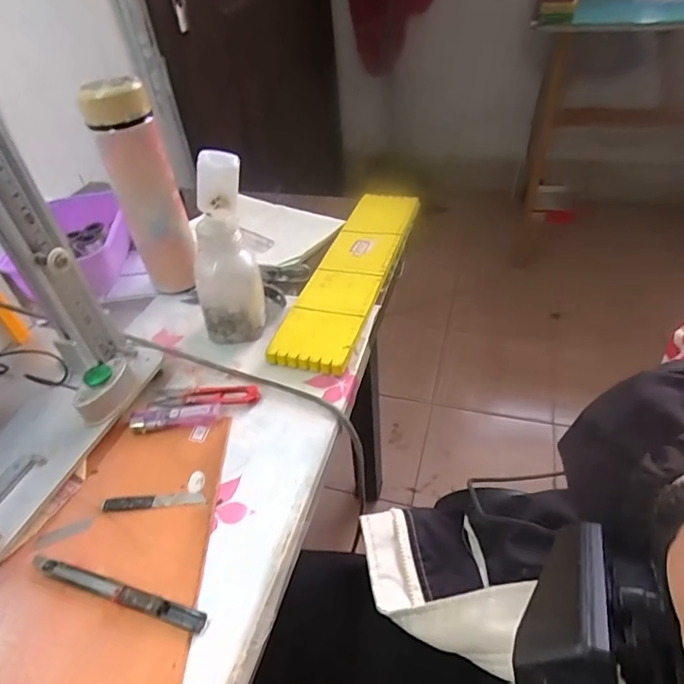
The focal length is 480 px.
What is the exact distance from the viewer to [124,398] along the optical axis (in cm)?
42.5

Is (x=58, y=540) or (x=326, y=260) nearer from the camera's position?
(x=58, y=540)

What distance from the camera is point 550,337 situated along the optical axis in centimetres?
147.5

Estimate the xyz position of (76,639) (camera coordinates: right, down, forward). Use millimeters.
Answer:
(-166, 186, 301)

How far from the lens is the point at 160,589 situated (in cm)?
32.3

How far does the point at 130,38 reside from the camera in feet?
2.887

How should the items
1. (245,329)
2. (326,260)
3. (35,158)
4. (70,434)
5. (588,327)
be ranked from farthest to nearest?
(588,327) → (35,158) → (326,260) → (245,329) → (70,434)

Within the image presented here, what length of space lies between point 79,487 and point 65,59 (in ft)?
3.108

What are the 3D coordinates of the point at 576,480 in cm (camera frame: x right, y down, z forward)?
(11.2, 6.6, 23.0)

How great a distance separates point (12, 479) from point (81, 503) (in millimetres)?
55

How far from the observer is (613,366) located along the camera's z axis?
1.548 m

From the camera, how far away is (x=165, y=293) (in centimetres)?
56.7

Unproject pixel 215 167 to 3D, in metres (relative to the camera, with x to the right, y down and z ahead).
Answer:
(-0.101, -0.139, 0.384)

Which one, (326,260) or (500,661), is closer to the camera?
(500,661)

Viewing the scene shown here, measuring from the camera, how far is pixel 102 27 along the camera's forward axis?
0.870 m

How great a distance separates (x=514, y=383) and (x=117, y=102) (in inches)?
55.27

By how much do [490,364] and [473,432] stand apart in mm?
351

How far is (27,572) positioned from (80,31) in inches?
38.06

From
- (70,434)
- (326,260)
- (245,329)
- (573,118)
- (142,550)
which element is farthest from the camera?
(573,118)

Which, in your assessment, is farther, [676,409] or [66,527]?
[66,527]

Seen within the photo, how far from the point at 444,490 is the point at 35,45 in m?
1.267

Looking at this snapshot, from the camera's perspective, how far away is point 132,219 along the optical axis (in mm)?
514

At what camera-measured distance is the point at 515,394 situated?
5.191 feet
